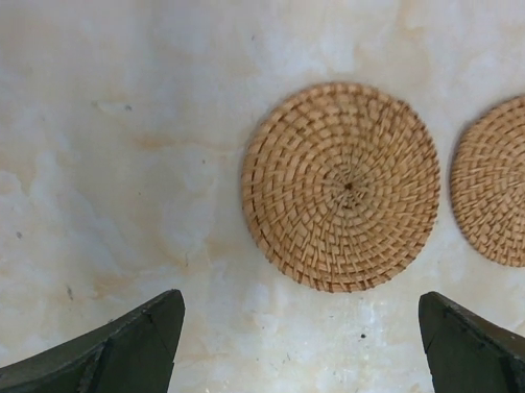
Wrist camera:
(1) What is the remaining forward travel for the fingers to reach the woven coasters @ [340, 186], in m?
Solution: around 0.078 metres
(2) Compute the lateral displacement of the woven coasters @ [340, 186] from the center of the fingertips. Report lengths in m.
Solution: 0.020 metres right
